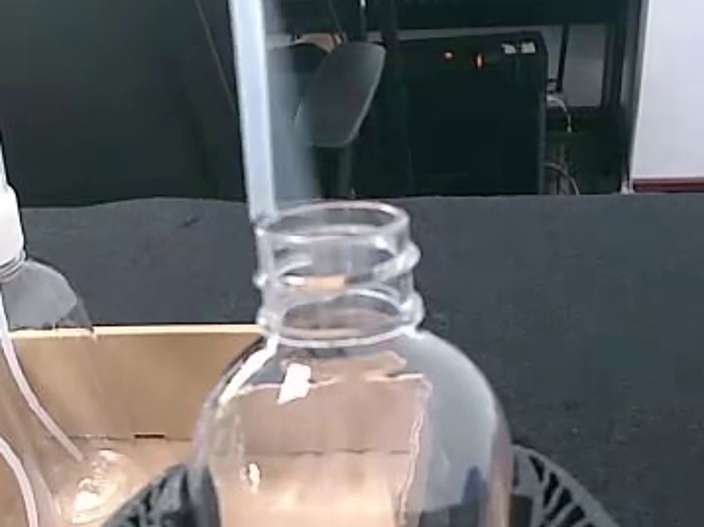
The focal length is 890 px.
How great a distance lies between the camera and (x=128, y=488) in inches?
12.30

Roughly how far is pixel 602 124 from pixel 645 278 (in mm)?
1902

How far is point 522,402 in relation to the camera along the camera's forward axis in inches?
12.94

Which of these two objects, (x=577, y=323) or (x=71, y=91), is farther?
(x=71, y=91)

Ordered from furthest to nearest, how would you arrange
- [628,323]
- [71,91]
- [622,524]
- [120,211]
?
1. [71,91]
2. [120,211]
3. [628,323]
4. [622,524]

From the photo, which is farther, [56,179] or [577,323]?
[56,179]

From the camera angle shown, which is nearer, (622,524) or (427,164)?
(622,524)

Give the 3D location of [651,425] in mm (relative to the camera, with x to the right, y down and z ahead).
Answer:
(106, 57, 310)

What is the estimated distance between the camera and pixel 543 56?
79.54 inches

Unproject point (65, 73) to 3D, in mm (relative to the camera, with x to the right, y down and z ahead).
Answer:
(-207, -137, 674)

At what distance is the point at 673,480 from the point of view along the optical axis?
0.945ft

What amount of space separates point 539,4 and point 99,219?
67.43 inches

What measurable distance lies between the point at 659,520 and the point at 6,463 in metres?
0.209

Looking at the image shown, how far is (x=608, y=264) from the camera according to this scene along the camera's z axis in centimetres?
39.2

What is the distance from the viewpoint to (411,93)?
6.532 ft

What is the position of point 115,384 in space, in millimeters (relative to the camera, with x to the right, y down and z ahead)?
(-83, 43, 317)

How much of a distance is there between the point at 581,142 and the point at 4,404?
2112 millimetres

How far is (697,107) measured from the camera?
199.4 cm

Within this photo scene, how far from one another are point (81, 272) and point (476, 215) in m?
0.198

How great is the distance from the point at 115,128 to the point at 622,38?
1.610 meters

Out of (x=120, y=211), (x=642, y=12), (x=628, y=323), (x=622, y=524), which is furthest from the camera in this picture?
(x=642, y=12)

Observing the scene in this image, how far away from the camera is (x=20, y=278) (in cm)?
26.5

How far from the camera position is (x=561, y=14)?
2041 mm
